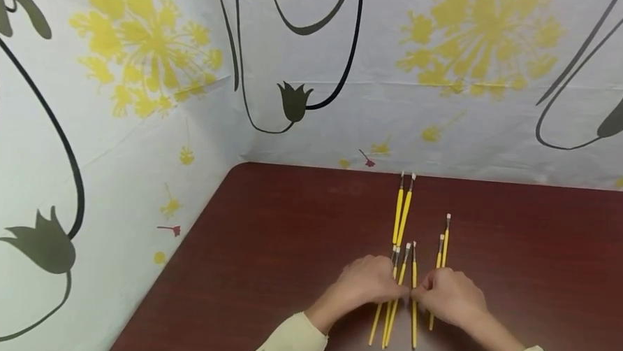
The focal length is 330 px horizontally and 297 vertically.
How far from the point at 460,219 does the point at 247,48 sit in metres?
0.557

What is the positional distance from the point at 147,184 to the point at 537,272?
720 millimetres

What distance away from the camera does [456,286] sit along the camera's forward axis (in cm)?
47.5

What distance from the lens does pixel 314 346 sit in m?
0.430

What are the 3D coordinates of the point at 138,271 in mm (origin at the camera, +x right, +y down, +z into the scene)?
(-306, 189, 644)

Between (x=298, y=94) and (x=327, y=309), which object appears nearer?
(x=327, y=309)

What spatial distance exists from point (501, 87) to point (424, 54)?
0.487 ft

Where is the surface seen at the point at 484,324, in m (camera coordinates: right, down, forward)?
(0.226, 0.217, 0.416)

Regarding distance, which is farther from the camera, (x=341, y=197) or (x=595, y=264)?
(x=341, y=197)

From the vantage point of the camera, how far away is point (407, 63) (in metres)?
0.553

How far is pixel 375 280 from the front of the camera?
1.625 feet

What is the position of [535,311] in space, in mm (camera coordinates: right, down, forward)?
(370, 251, 517)

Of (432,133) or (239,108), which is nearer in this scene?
(432,133)

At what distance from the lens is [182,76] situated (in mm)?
654

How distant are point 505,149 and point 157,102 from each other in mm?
680

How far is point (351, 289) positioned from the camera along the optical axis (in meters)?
0.479

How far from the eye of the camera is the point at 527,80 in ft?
1.686

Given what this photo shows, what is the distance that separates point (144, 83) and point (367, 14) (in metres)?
0.403

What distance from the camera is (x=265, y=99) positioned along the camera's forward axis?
2.304ft

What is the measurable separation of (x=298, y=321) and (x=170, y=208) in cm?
38.2

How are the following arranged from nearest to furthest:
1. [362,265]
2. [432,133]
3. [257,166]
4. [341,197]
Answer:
[362,265] → [432,133] → [341,197] → [257,166]

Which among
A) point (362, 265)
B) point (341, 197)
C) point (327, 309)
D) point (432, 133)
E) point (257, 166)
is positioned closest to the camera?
point (327, 309)

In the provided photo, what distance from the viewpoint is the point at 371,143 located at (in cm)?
72.4
